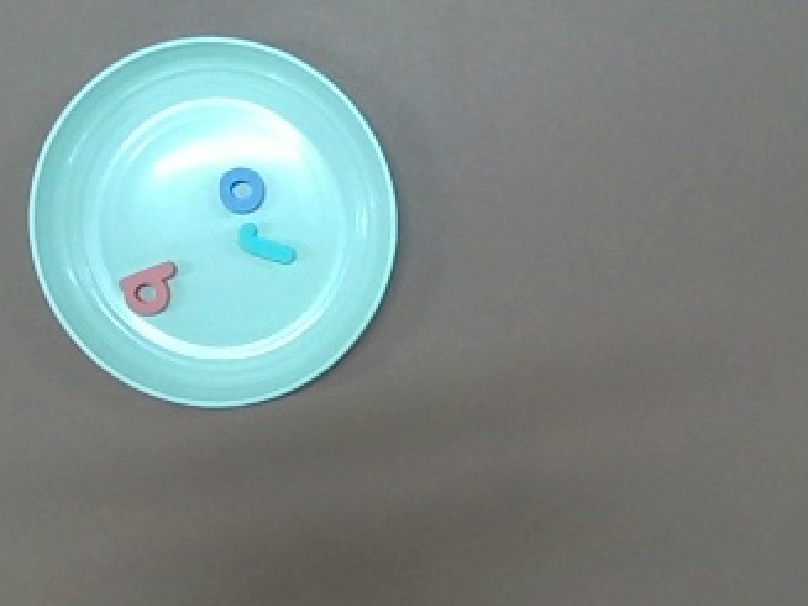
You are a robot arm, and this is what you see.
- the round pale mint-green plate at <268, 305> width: 19.8 centimeters
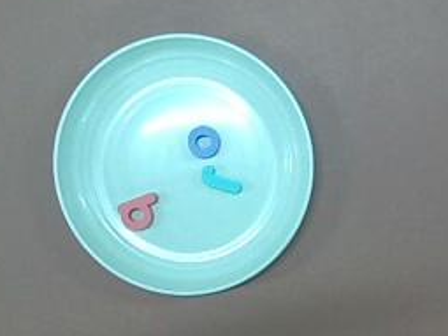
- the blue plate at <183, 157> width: 19.8 centimeters
